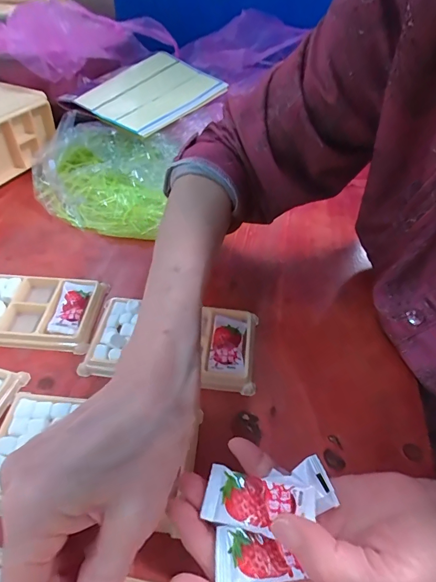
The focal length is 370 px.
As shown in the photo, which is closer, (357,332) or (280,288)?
(357,332)

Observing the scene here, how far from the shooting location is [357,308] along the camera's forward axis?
350 millimetres

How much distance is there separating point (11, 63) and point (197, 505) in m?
0.593

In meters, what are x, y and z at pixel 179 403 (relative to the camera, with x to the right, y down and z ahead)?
(-0.018, 0.053, 0.174)

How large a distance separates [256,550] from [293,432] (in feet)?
0.307

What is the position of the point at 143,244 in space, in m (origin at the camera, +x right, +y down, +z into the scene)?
(-0.082, -0.051, 0.412)

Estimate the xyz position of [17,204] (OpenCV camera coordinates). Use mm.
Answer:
(-246, -106, 456)

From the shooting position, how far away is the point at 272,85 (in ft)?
0.898

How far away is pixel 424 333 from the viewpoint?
0.965 ft

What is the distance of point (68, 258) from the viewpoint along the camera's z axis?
0.392m

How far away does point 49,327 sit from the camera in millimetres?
310

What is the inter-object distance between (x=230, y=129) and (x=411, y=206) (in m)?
0.146

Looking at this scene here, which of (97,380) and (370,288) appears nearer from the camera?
(97,380)

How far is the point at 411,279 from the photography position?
292 mm

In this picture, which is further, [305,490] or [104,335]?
[104,335]

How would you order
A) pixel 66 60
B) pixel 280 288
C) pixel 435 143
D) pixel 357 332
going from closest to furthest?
pixel 435 143
pixel 357 332
pixel 280 288
pixel 66 60

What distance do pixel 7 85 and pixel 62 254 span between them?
29.3 cm

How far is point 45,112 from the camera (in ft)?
1.632

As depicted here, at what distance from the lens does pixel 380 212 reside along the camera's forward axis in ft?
0.973

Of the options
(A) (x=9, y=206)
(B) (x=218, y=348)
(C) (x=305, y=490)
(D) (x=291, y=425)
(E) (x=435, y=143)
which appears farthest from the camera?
(A) (x=9, y=206)

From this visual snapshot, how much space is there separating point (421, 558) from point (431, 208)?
0.202 metres

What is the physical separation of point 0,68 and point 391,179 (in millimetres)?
536

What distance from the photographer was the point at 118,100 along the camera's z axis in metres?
0.500
